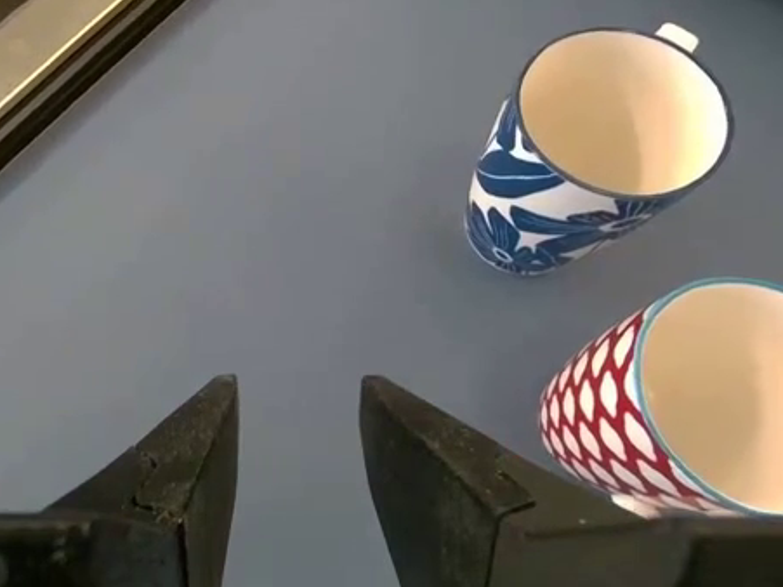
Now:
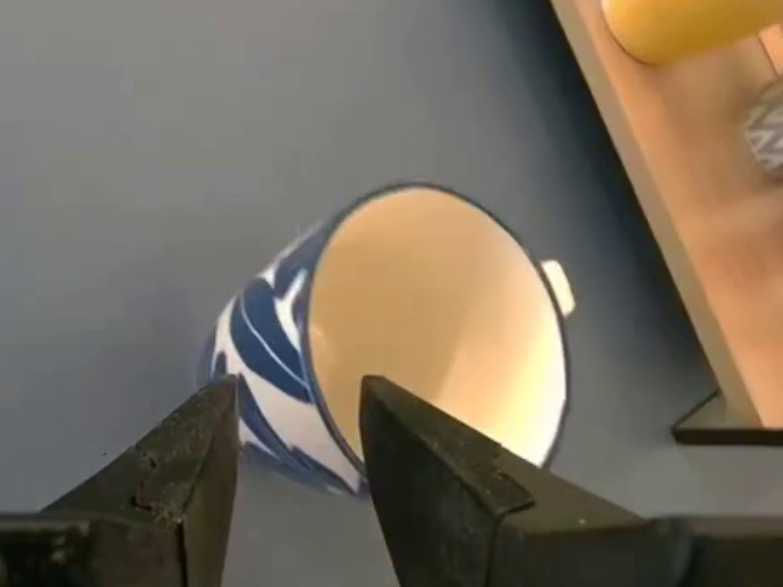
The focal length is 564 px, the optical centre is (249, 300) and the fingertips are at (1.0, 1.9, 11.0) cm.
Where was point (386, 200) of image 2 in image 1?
[548, 55]
